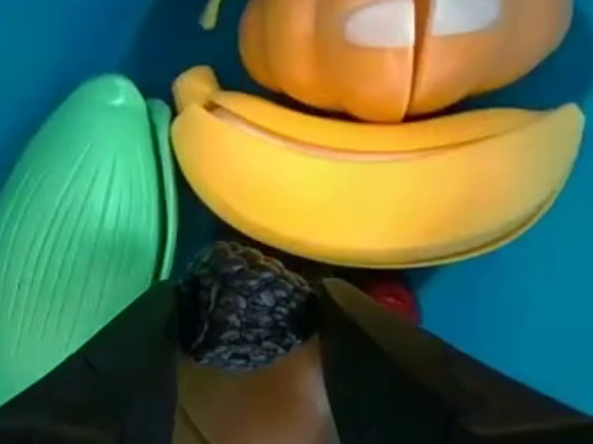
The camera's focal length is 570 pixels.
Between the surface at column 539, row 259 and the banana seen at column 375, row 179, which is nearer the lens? the banana seen at column 375, row 179
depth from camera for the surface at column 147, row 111 0.130 m
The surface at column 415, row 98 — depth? 0.126 m
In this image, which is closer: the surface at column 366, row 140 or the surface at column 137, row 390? the surface at column 137, row 390
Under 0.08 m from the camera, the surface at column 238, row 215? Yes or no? no
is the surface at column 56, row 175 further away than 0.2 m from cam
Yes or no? no
